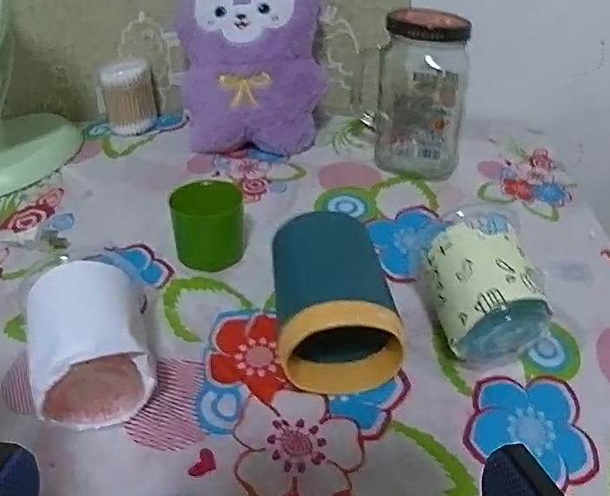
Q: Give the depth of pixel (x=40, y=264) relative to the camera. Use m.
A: 0.372
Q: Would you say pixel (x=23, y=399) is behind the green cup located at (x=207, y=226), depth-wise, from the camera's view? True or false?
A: false
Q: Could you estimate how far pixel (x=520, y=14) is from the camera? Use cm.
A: 50.2
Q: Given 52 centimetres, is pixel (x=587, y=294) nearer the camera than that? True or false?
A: true
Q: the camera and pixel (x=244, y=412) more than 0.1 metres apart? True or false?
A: true
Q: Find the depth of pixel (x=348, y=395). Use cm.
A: 28.2
